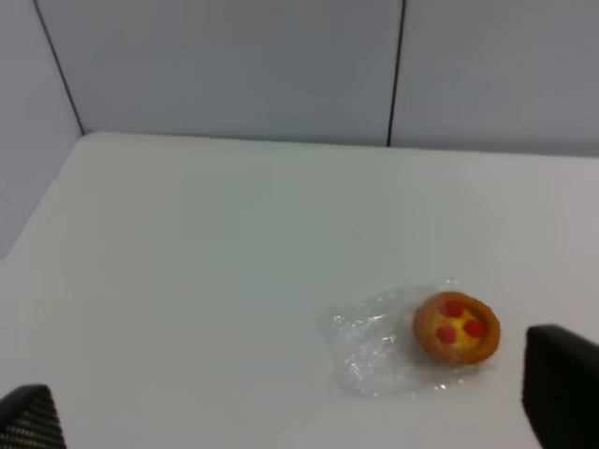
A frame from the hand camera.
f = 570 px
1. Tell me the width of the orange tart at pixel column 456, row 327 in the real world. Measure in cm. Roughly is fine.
~7 cm.
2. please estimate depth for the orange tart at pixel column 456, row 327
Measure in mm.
~501 mm.
